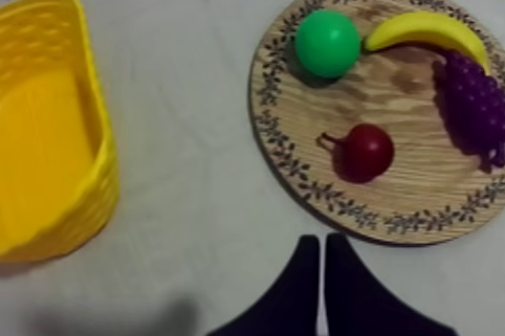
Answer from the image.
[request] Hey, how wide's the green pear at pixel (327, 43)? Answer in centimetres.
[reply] 6.4 centimetres
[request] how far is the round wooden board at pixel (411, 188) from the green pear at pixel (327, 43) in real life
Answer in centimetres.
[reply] 16.3 centimetres
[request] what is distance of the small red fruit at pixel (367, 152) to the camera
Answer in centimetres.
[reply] 35.6 centimetres
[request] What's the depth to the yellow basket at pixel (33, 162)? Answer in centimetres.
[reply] 34.6 centimetres
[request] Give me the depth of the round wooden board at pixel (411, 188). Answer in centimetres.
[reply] 39.2 centimetres
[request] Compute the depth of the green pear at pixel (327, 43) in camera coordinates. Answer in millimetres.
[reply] 372 millimetres
